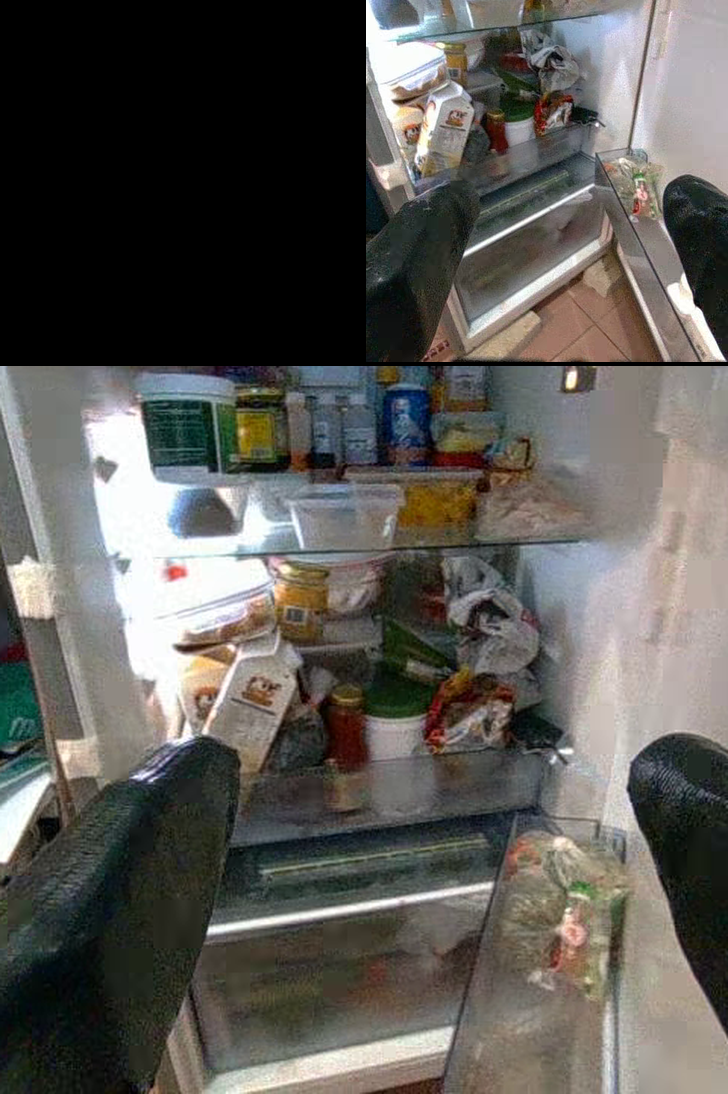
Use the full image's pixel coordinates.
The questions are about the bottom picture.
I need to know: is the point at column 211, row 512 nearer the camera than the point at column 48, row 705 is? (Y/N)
N
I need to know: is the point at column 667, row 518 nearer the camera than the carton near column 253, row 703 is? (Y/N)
Y
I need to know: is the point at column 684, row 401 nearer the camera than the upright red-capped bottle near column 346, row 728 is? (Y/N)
Y
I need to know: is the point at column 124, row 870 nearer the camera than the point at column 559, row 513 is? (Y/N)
Y
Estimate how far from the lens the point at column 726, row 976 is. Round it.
7 centimeters
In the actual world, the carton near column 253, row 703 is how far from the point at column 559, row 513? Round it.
37 centimeters
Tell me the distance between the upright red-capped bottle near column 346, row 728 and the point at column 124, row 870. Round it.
64 centimeters
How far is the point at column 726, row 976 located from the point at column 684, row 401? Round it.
53 centimeters
